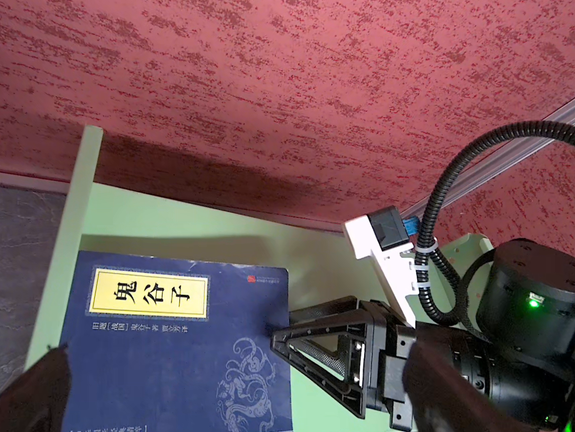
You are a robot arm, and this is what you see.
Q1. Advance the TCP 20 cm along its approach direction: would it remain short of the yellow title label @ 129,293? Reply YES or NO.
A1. NO

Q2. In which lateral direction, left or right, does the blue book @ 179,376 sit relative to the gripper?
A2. The answer is left.

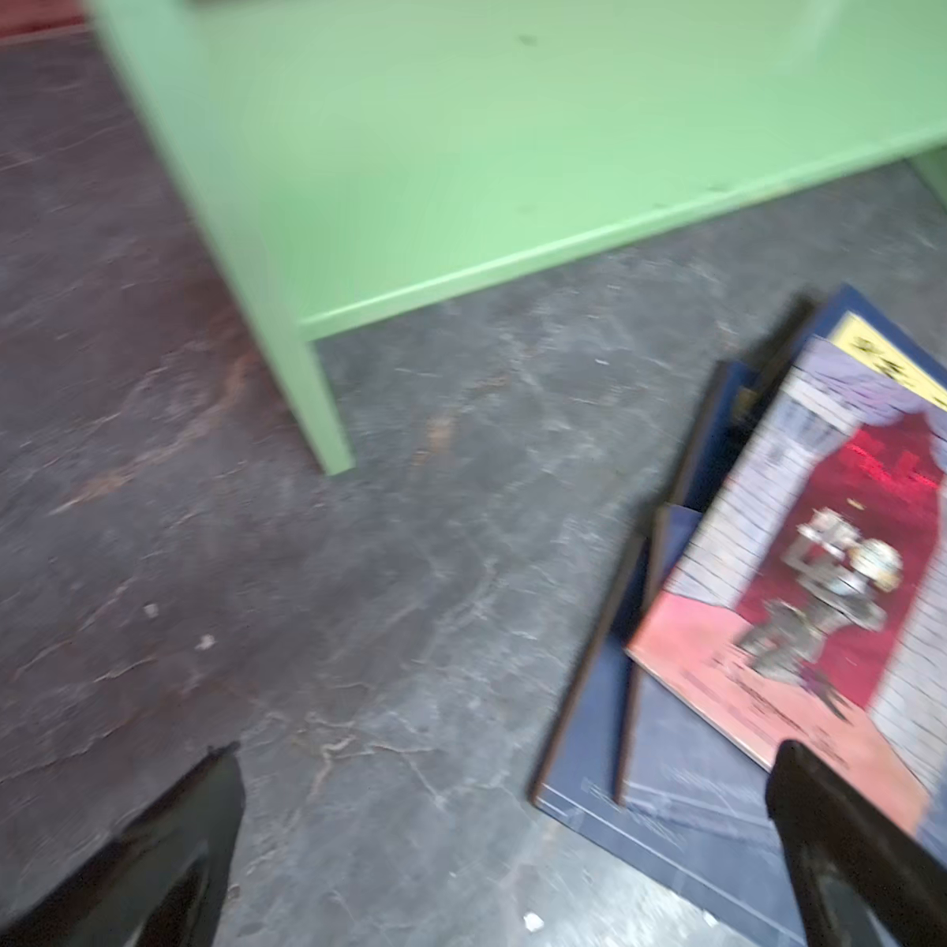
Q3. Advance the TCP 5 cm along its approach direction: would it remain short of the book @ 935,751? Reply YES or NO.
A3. YES

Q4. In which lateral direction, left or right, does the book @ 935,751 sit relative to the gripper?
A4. The answer is right.

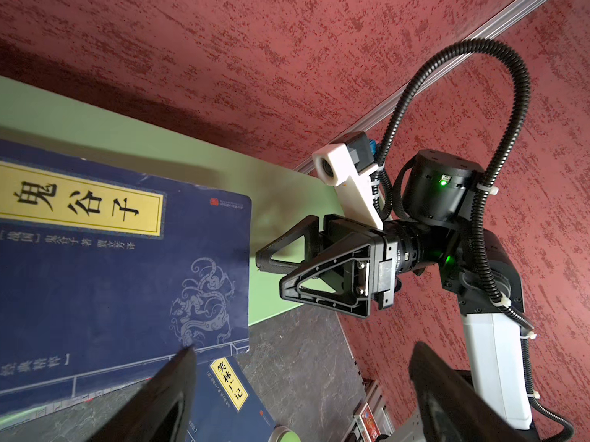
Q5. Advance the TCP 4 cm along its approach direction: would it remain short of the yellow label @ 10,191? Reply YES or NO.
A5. YES

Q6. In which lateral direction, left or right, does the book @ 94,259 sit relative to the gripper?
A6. The answer is left.

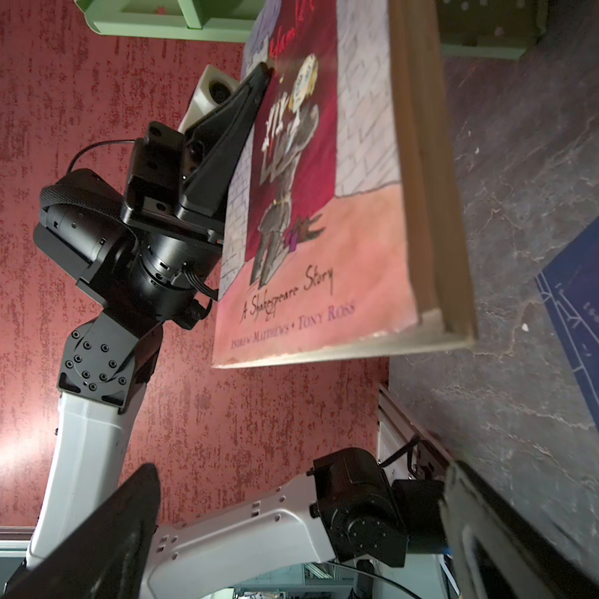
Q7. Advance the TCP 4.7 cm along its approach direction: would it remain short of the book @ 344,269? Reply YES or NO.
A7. NO

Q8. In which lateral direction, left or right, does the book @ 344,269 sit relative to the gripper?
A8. The answer is right.

